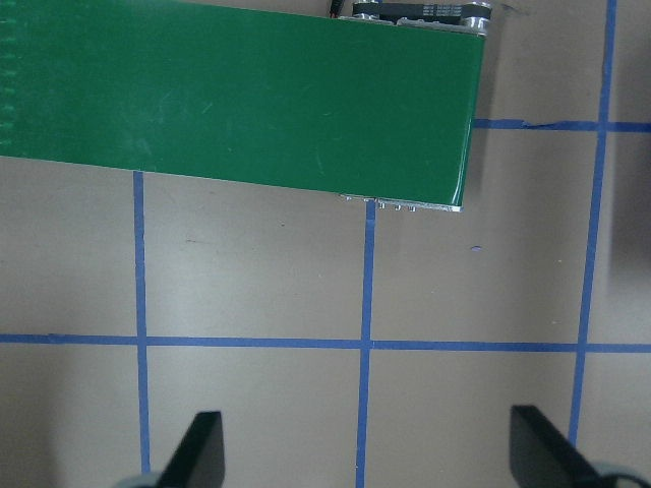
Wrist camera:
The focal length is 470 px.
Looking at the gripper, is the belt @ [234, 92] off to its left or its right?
Left
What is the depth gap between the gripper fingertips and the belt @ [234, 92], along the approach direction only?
About 27 centimetres
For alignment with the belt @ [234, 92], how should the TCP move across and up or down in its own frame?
10 centimetres to the left; 17 centimetres up
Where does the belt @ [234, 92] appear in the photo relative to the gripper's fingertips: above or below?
Above
